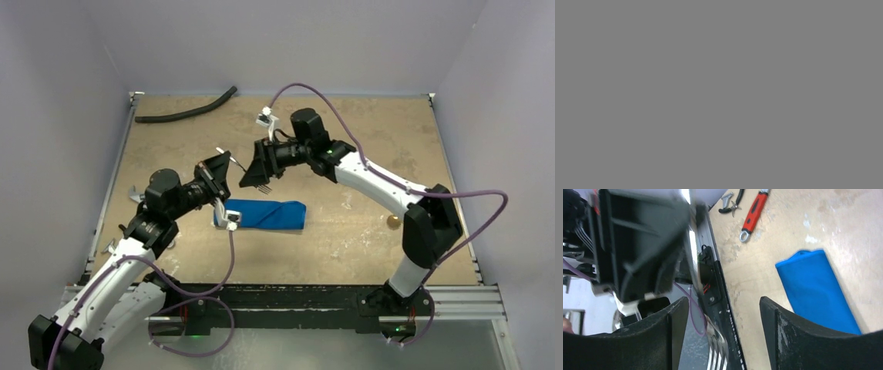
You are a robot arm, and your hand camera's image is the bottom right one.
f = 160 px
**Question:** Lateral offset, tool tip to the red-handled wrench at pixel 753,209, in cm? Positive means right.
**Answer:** +7.4

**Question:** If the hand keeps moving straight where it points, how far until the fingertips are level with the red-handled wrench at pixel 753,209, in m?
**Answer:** 0.329

